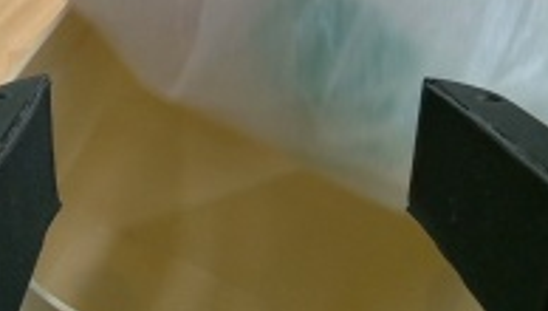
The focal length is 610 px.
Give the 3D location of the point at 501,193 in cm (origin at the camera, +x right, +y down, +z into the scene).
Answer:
(2.7, 0.4, 8.0)

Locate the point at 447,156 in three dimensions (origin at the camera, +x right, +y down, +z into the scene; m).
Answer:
(0.024, 0.000, 0.092)

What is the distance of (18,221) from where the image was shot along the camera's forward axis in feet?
0.271

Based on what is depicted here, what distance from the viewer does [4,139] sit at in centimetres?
7.9

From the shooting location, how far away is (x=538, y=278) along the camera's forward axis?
75mm

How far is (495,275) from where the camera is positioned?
3.26 inches

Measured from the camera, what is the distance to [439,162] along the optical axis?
94 mm

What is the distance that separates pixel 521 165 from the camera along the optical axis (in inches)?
2.98

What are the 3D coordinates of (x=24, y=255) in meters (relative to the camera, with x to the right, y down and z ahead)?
(-0.036, 0.014, 0.085)

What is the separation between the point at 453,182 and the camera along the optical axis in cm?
9.1

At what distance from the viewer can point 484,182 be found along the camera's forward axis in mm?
84

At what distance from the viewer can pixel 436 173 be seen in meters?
0.095
